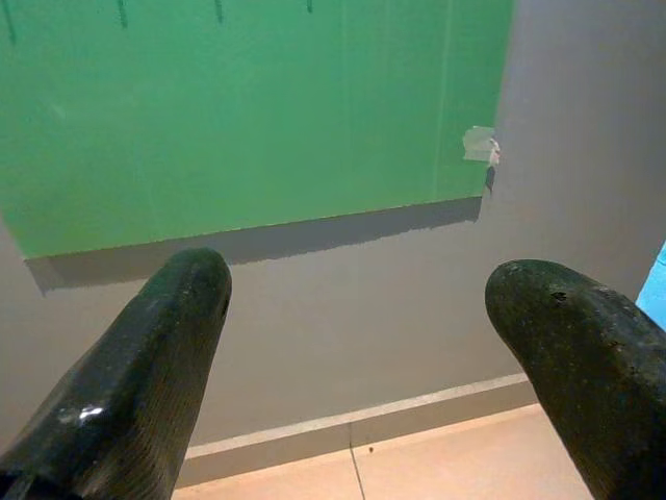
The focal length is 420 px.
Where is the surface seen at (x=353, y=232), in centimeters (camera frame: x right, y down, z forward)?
(2.7, -1.5, 57.8)

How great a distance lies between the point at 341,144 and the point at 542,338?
0.439 m

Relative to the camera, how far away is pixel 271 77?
446 mm

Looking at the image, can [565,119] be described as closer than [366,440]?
Yes

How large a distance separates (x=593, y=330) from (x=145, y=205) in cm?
50.0

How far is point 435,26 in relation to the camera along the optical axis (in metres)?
0.452

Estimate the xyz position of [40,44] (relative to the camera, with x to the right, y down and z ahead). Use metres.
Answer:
(-0.275, -0.187, 0.394)

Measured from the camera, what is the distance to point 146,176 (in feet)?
1.553

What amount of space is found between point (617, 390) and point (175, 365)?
0.224 feet

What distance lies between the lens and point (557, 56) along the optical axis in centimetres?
50.4

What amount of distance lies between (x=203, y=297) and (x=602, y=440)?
0.073 metres

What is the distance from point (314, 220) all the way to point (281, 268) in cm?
8.6

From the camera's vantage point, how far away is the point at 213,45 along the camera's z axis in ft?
1.379

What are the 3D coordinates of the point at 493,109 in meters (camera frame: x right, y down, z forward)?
(0.198, -0.165, 0.518)

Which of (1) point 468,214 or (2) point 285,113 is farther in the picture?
(1) point 468,214

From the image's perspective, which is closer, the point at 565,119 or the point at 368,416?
the point at 565,119

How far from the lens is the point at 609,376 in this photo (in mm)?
65

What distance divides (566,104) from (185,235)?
1.679ft

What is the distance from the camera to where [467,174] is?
1.829 feet

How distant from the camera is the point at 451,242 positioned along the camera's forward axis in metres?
0.620

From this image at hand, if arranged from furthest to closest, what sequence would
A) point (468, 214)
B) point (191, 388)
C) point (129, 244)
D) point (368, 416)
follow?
point (368, 416) → point (468, 214) → point (129, 244) → point (191, 388)

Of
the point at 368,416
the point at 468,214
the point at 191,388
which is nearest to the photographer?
the point at 191,388

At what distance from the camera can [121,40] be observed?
404 millimetres
